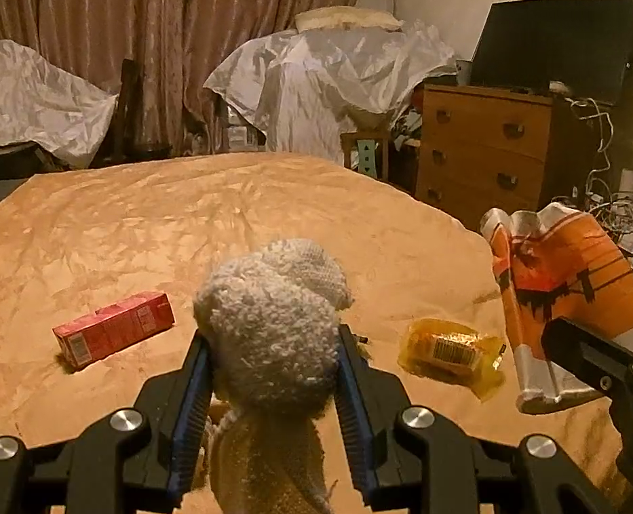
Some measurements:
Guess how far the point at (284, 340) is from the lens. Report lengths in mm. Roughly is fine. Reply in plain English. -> The point at (284, 340) sits about 99 millimeters away.
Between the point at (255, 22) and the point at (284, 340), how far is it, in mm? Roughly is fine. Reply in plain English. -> It comes to 2825 millimeters.
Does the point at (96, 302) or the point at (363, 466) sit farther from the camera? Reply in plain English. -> Probably the point at (96, 302).
